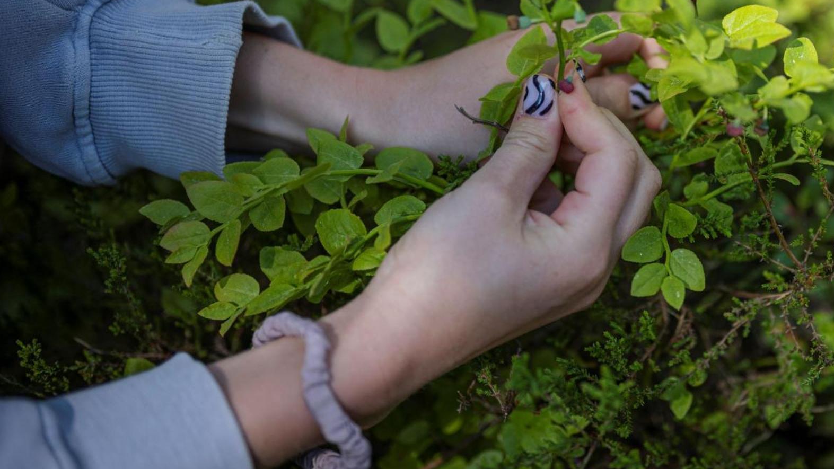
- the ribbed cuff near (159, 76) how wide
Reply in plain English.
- About 9.9 cm, judging by the image.
